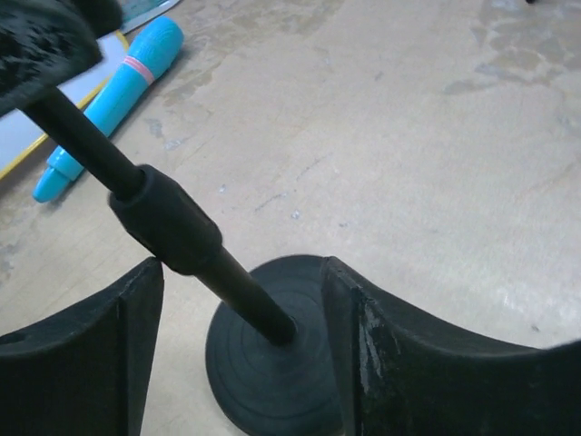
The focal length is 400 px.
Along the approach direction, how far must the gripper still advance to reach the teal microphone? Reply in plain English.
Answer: 32 cm more.
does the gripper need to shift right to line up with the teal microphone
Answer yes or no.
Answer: no
